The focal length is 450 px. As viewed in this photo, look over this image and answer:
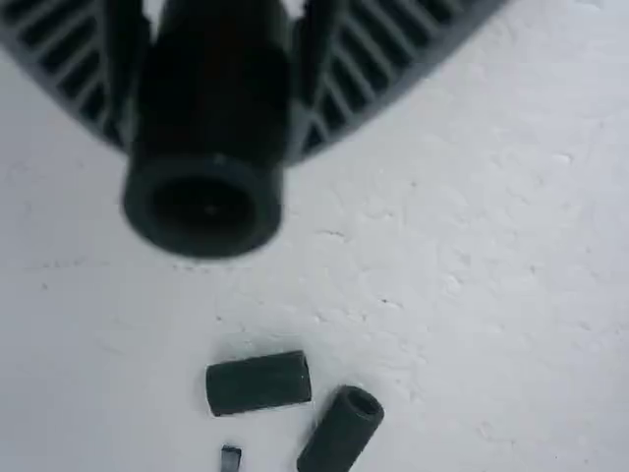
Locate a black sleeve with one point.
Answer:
(203, 192)

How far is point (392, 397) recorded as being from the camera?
0.803 feet
